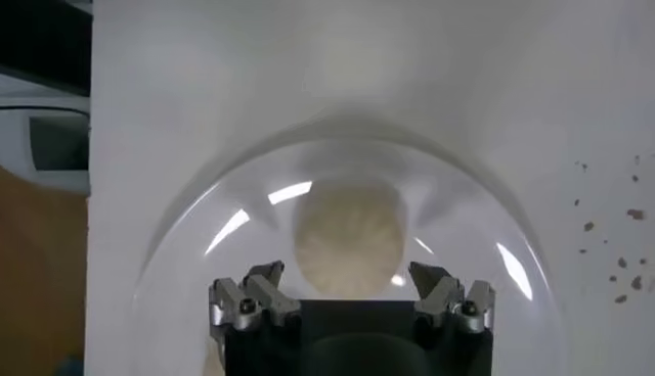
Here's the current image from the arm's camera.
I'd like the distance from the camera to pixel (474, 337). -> around 14.4 centimeters
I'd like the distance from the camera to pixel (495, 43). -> around 27.5 centimeters
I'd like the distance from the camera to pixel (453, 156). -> around 27.3 centimeters
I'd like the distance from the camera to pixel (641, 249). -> around 27.7 centimeters
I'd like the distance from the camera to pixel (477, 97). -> around 27.4 centimeters
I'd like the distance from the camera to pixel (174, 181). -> around 26.9 centimeters
